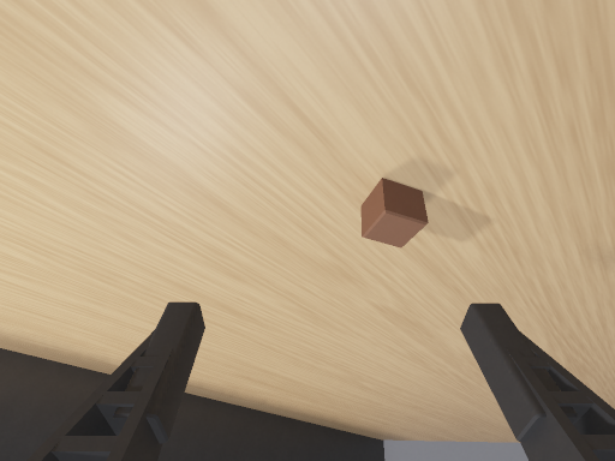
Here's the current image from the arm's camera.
**Assess if the point at [227, 195] is at a larger distance from the camera than the point at [55, 45]. (yes/no)**
yes

**camera to the cube at [393, 214] distance pls
(Unit: cm)**
around 17.8 centimetres

**the point at [329, 370] or the point at [542, 179] nearer to camera**
the point at [542, 179]

